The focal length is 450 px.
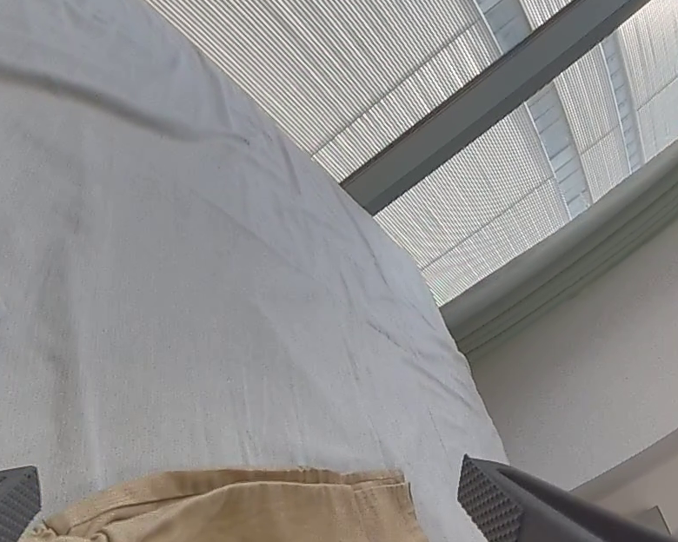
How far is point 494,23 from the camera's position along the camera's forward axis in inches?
51.23

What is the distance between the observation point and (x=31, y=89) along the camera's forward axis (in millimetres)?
321

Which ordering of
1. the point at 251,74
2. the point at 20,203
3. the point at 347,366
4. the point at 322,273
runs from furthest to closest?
1. the point at 251,74
2. the point at 322,273
3. the point at 347,366
4. the point at 20,203

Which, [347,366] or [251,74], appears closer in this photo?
[347,366]

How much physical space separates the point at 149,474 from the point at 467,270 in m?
1.82

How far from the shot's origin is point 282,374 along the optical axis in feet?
1.43

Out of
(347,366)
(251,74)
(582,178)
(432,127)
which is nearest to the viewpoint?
(347,366)

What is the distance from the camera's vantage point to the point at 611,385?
1.84m

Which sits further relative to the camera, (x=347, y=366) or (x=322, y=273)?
(x=322, y=273)

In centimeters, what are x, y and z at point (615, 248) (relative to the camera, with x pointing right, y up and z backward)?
(124.7, 8.6, -192.1)

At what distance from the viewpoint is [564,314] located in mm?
2047

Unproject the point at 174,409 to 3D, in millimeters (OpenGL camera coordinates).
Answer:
(-109, -96, -287)

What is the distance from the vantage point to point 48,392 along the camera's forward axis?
0.683ft

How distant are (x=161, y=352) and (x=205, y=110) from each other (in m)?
0.52

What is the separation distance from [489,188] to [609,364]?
96.4 centimetres

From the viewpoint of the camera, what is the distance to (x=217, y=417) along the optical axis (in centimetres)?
32.1

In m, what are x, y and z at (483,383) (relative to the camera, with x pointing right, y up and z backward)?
(0.685, -0.522, -2.098)

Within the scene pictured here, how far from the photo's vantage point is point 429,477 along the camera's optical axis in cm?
61.4

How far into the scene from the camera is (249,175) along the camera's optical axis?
68.9 centimetres

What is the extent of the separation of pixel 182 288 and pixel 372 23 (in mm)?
1106

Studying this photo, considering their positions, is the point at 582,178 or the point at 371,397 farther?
the point at 582,178

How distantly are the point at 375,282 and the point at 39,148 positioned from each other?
0.78m

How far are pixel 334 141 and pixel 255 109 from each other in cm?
39.5
